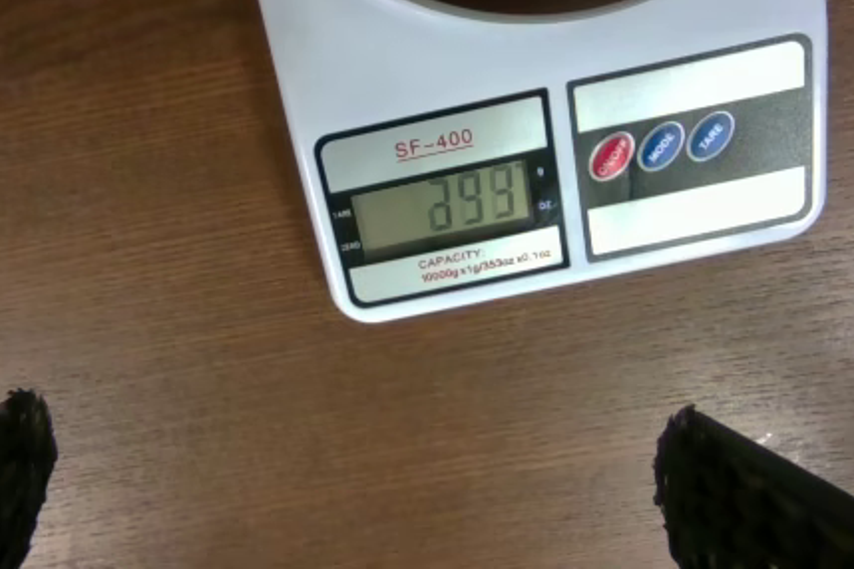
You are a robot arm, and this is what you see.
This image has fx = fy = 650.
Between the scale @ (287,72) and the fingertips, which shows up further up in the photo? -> The scale @ (287,72)
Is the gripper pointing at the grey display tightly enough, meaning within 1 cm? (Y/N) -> N
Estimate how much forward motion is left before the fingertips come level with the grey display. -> ~10.4 cm
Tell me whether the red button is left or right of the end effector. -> Right
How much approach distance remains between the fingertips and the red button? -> ~10.6 cm
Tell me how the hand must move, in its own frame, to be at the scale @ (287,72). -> Left by 2.2 cm, then up by 2.8 cm, then forward by 11.0 cm
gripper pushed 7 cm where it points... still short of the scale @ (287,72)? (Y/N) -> Y
